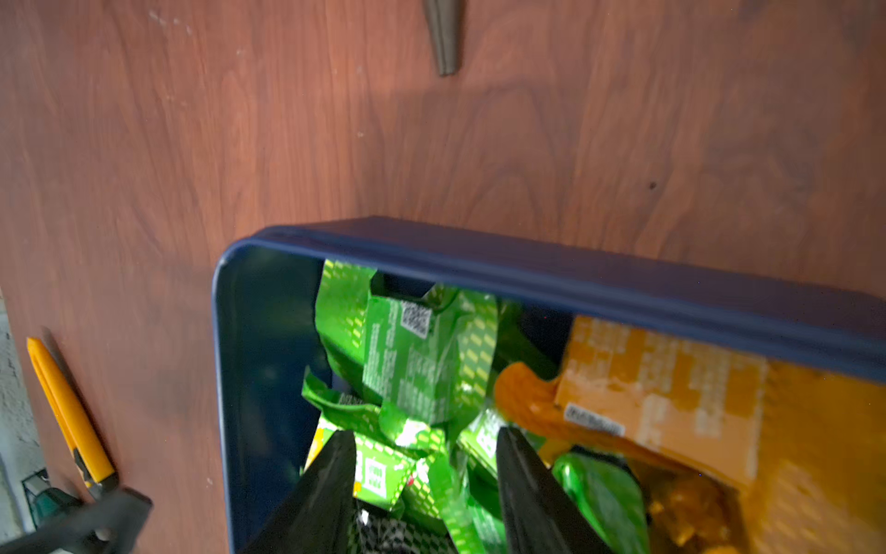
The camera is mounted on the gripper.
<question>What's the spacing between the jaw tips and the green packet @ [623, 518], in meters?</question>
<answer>It measures 0.049 meters.</answer>
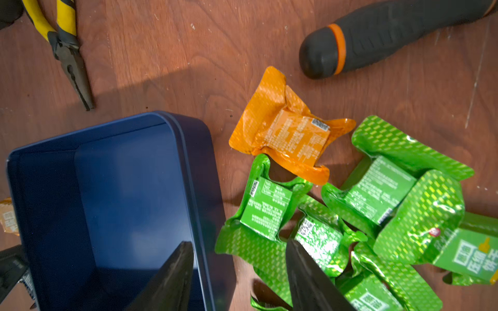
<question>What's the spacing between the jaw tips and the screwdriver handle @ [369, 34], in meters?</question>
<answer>It measures 0.149 meters.</answer>
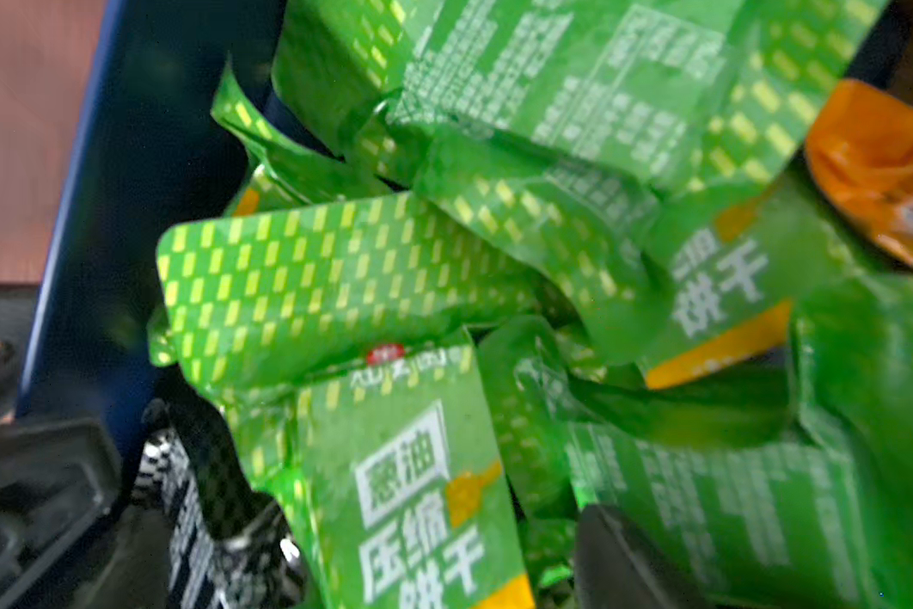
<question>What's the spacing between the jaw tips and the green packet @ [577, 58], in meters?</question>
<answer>It measures 0.078 meters.</answer>
